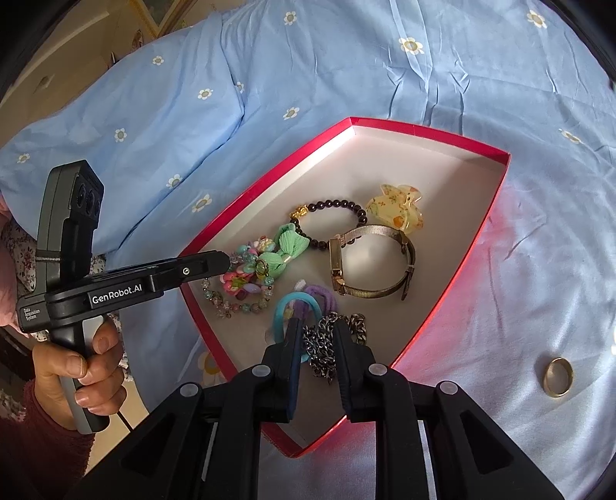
- whether the point at 266,384 is farther from the viewer than the gold watch at 366,265
(Y/N)
- N.
- Find the real distance, not the image one, between the gold watch at 366,265 and the point at 393,358.
- Close to 7.0cm.
- Which is farther away in this picture, the point at 132,322 or the point at 383,199?
- That would be the point at 132,322.
- I'd like to know the distance between the yellow hair clip at 396,209 and the point at 132,322.
- Roughly 40.2cm.
